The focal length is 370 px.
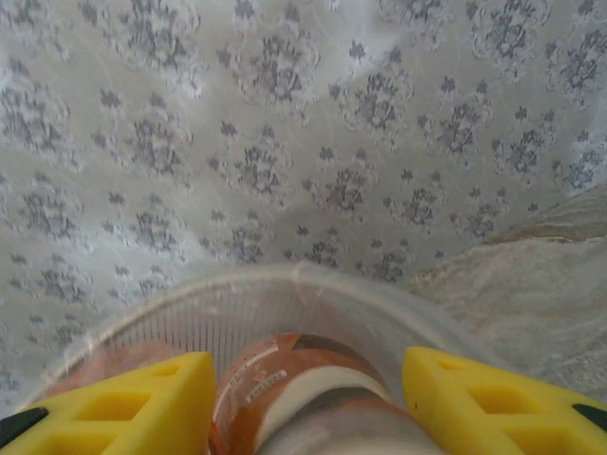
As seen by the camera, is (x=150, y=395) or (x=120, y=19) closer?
(x=150, y=395)

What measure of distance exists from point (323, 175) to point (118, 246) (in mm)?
205

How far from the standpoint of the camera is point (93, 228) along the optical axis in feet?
1.09

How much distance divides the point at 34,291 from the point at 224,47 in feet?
0.99

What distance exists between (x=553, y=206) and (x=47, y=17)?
0.50 metres

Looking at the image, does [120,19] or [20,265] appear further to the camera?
[20,265]

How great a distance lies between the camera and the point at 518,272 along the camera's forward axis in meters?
0.39

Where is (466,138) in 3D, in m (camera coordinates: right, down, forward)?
(0.150, -0.083, 0.343)

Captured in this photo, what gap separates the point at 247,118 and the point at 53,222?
0.635ft

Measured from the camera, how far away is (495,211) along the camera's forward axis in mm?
410

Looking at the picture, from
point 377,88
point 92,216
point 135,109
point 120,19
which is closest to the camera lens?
point 120,19

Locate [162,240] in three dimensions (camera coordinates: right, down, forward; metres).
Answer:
(-0.136, 0.012, 0.353)

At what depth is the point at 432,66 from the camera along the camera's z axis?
29.5 cm

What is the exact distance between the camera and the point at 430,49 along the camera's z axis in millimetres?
286

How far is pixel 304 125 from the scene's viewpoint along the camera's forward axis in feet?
1.01

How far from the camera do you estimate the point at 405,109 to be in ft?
1.03

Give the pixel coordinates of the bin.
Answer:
[285, 277]

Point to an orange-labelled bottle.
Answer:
(303, 403)

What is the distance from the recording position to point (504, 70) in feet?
1.01
